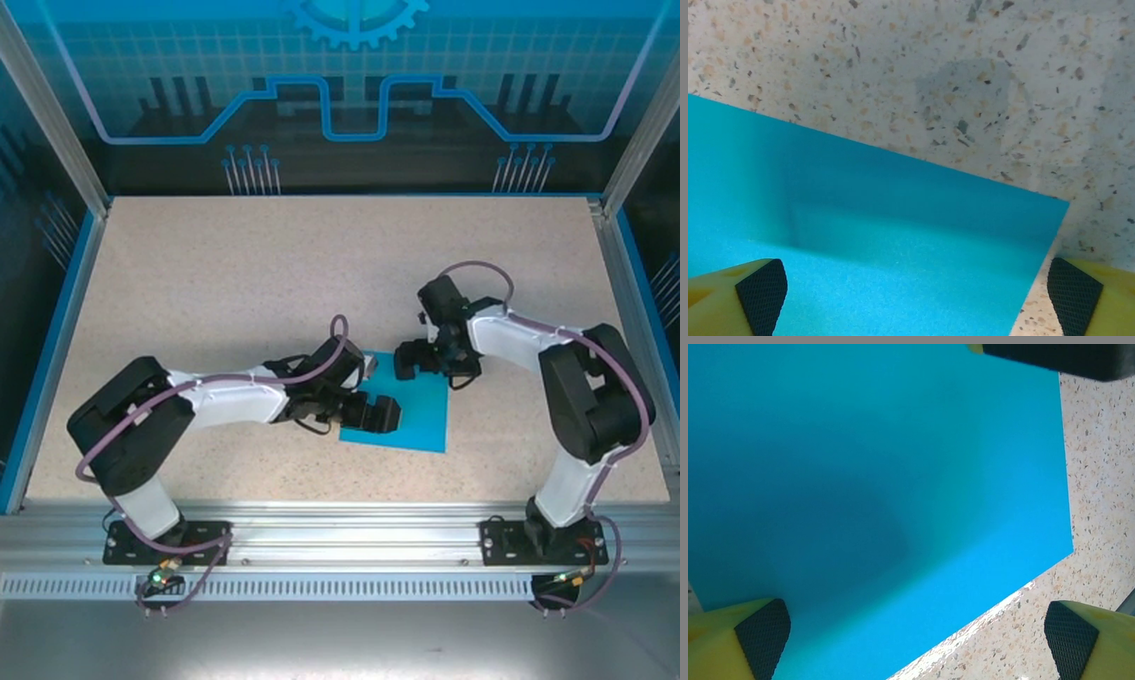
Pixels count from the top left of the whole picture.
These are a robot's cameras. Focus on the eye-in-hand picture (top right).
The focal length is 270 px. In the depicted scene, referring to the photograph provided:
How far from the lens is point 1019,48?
0.076 m

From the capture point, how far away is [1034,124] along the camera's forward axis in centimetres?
8.1

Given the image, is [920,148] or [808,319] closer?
[920,148]

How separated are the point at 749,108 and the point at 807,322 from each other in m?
0.090

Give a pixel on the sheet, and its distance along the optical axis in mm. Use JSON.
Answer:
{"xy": [897, 231], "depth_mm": 98}

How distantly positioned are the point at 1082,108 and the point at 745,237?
128 millimetres

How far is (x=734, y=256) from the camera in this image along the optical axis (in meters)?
0.113

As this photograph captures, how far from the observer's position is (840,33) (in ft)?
0.272

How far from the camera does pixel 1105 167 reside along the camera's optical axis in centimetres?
8.1

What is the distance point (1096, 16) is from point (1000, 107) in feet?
0.107

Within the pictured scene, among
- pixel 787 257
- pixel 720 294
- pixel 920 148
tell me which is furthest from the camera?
pixel 787 257

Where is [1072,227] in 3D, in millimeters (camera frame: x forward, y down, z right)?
(87, 18, 52)

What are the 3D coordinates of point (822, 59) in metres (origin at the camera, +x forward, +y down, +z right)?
(0.086, -0.035, -0.028)

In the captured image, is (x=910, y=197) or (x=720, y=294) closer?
(x=720, y=294)

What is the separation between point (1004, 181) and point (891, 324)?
0.073 m

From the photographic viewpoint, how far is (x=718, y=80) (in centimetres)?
9.3

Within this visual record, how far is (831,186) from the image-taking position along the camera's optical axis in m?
0.097

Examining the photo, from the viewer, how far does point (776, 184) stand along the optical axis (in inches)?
3.95
